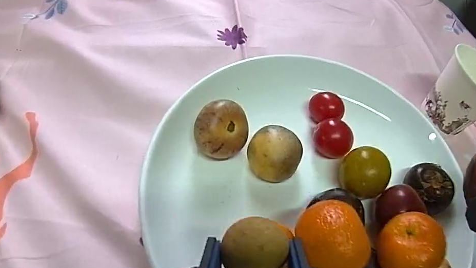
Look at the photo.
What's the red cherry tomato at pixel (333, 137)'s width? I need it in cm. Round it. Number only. 3
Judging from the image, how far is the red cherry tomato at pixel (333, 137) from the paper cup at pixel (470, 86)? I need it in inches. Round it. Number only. 6
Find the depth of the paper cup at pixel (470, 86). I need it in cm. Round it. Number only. 23
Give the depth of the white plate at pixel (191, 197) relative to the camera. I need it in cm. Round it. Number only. 22
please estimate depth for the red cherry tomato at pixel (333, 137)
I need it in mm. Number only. 235
